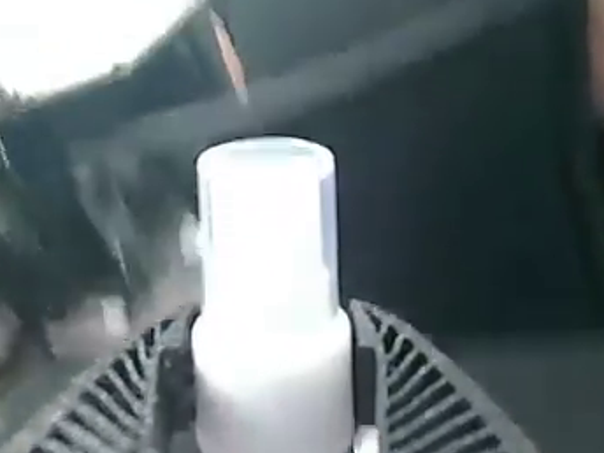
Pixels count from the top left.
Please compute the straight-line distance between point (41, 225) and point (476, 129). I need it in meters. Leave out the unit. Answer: 2.002
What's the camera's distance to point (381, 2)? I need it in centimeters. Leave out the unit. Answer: 73.5
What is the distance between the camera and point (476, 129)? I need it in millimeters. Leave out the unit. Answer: 725
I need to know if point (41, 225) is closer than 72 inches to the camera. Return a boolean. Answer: false
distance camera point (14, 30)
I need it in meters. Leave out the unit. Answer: 2.620
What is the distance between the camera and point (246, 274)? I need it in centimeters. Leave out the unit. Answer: 11.5
